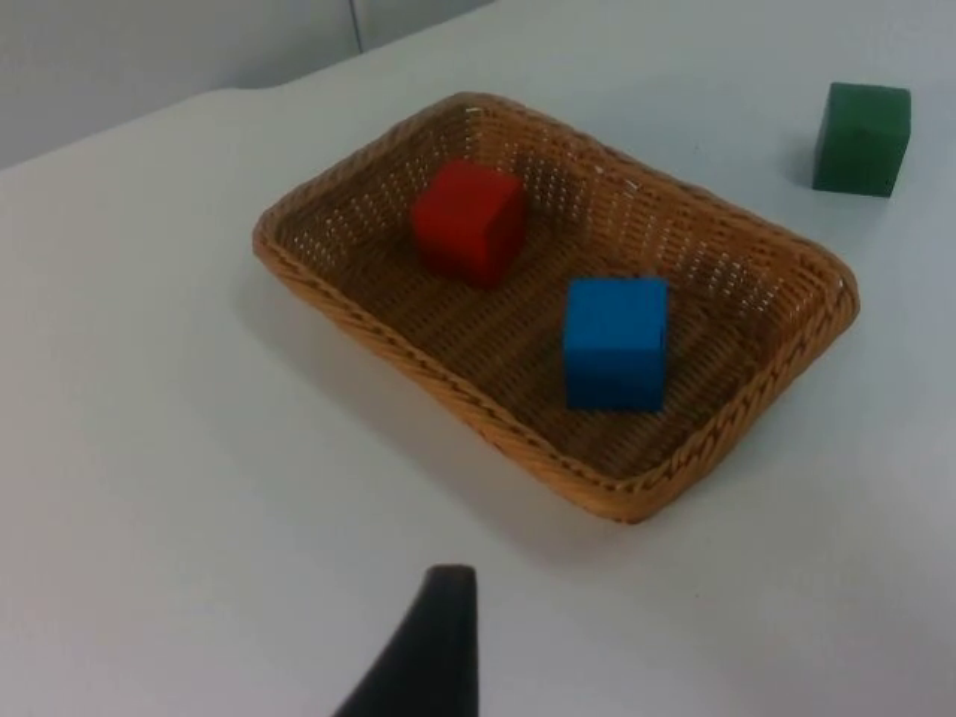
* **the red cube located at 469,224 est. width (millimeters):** 73
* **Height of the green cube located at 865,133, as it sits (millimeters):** 52
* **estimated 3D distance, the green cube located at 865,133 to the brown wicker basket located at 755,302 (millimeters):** 145
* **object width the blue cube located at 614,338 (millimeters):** 49
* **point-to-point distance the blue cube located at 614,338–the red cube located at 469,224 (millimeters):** 120
